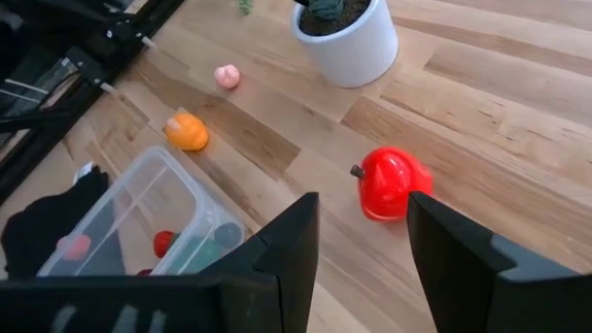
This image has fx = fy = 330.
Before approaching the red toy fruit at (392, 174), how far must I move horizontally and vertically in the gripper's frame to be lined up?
right: 32 mm and down: 49 mm
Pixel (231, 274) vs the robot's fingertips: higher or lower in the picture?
lower
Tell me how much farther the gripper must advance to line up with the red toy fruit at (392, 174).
129 mm
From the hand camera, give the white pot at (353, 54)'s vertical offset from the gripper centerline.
up: 28 mm
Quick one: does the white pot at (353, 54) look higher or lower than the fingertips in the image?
higher
